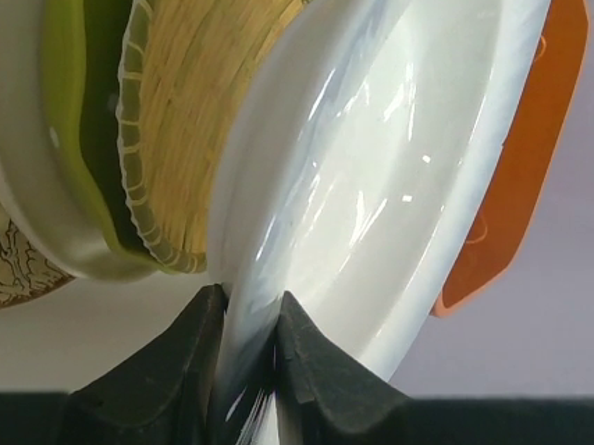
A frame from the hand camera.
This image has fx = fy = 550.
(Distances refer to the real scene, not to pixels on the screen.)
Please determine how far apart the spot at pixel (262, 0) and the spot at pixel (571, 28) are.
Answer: 44.8 centimeters or so.
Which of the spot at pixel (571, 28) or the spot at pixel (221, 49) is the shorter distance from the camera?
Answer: The spot at pixel (221, 49) is nearer the lens.
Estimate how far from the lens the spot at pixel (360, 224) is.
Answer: Close to 22.9 centimeters.
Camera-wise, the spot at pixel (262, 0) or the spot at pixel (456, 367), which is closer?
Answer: The spot at pixel (262, 0) is nearer the lens.
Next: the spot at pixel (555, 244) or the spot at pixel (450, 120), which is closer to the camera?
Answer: the spot at pixel (450, 120)
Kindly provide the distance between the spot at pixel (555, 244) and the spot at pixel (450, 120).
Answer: It comes to 65.5 centimeters.
